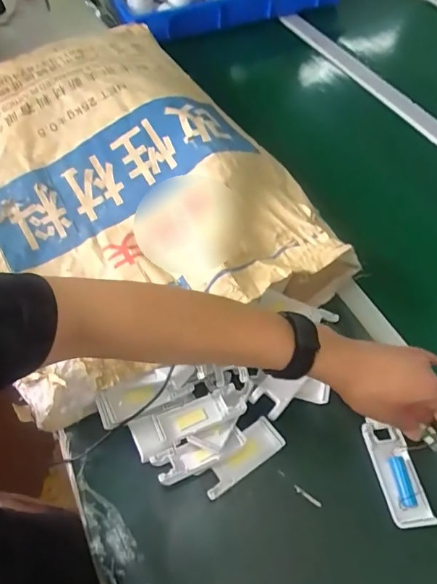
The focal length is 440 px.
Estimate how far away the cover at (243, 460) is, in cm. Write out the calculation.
Endpoints: (207, 495), (281, 436)
Real size ≈ 10.5 cm
Apparent size = sqrt((281 - 207)^2 + (495 - 436)^2) = 95 px
Distance from the camera = focal length * real size / apparent size = 440 * 10.5 / 95 = 48.6 cm
